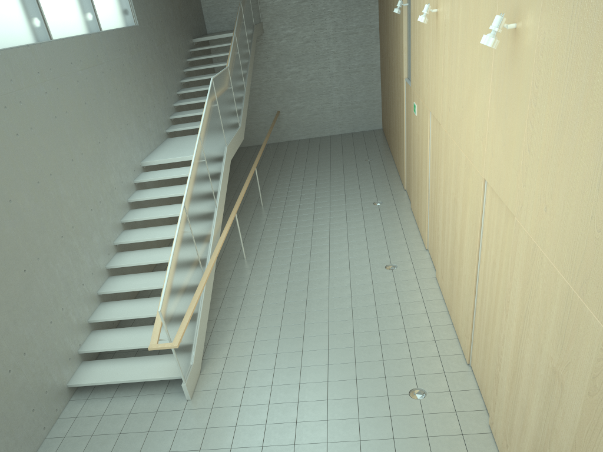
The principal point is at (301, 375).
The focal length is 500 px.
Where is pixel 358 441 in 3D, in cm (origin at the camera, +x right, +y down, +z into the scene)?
(55, 64, 487)

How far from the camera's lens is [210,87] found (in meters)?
7.70

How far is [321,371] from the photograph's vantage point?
584cm

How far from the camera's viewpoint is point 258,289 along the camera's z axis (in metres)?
7.71

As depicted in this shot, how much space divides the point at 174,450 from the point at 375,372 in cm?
236

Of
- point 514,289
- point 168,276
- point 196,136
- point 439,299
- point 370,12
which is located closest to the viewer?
point 514,289

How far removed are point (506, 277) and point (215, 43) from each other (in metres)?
13.7

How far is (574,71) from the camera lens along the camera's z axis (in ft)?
8.26

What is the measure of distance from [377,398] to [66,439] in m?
3.41

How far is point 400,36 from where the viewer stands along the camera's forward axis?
9.27 meters

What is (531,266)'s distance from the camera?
10.9 ft

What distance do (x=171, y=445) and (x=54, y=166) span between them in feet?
12.4

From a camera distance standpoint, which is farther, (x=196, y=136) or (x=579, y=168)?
(x=196, y=136)

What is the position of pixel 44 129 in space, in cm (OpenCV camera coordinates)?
(-306, -294, 596)

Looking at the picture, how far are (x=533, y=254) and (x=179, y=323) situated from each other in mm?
3710

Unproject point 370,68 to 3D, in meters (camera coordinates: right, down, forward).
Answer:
(1.94, -8.70, 14.16)

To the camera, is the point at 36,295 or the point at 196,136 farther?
the point at 196,136

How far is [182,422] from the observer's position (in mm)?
5443

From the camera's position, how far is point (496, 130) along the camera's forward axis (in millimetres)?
3865

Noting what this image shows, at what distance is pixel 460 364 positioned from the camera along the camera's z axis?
5.60 metres

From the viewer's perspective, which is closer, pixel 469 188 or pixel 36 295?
pixel 469 188

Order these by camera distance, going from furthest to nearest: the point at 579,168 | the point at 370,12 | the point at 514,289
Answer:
the point at 370,12
the point at 514,289
the point at 579,168

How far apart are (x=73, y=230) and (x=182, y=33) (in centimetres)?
801
